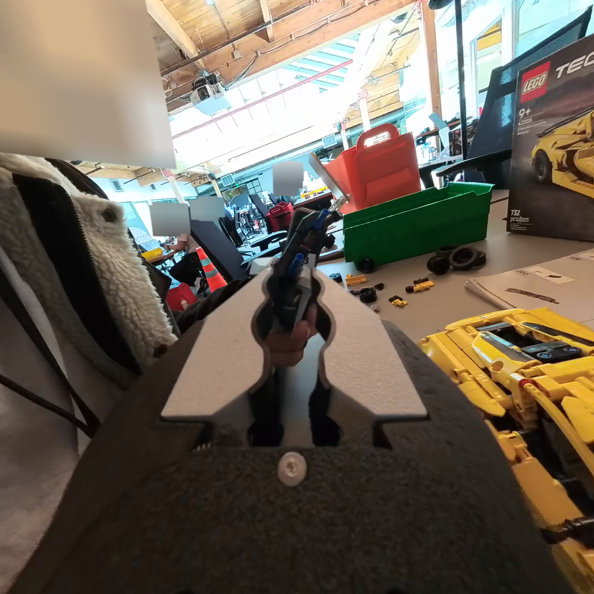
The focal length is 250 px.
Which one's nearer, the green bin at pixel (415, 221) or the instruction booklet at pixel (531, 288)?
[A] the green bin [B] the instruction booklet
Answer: B
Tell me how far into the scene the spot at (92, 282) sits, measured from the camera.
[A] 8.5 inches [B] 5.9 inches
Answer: A
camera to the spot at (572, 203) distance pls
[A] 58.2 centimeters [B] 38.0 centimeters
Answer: B
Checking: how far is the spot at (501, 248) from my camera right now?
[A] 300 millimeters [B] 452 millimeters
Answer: B
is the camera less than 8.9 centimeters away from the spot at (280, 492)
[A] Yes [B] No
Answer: A
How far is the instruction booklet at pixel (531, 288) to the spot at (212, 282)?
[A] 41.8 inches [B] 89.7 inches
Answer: B
